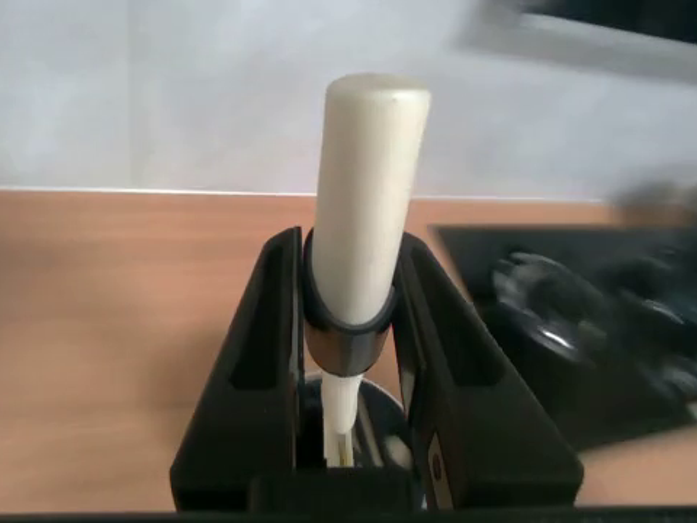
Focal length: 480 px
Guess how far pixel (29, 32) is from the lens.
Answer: about 0.525 meters
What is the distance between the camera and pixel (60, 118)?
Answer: about 0.624 meters
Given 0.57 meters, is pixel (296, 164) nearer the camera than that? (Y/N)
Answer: N
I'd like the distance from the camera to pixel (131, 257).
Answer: about 0.640 meters
